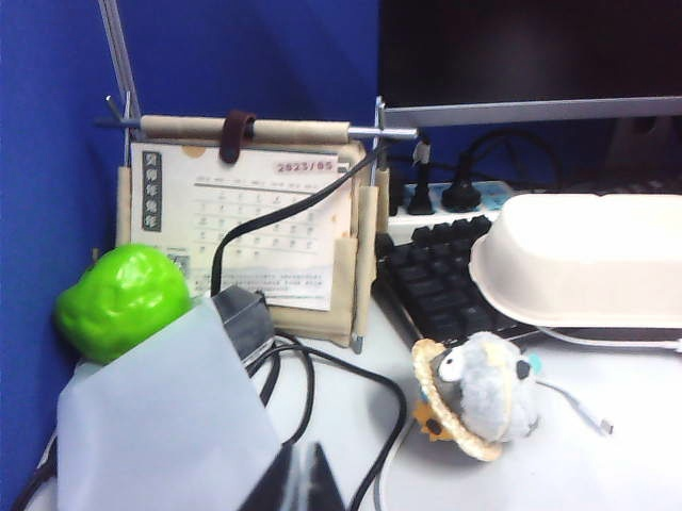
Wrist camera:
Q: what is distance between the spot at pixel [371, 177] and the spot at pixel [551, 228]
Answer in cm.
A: ~12.9 centimeters.
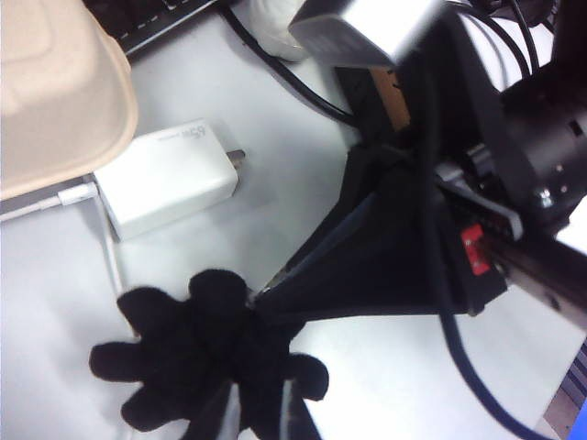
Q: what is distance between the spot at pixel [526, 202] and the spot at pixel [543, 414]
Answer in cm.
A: ~20.4 centimeters.
